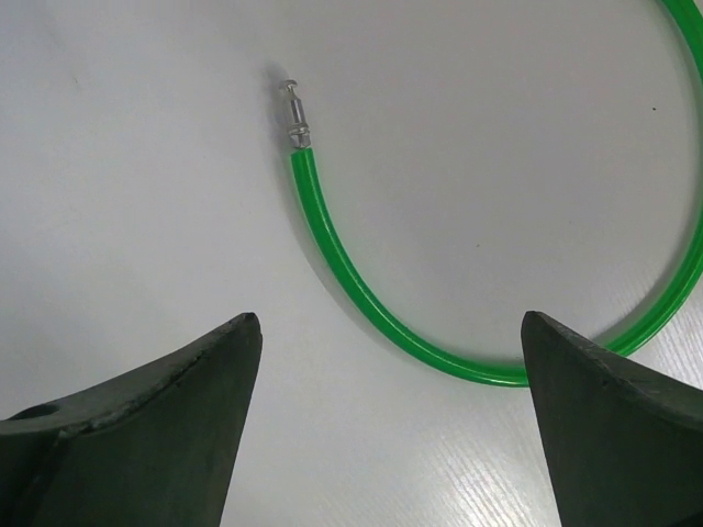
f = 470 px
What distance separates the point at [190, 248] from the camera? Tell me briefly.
It's roughly 246 millimetres from the lens.

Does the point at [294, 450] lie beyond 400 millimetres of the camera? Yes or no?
no

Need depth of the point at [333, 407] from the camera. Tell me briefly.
Maybe 274 millimetres.

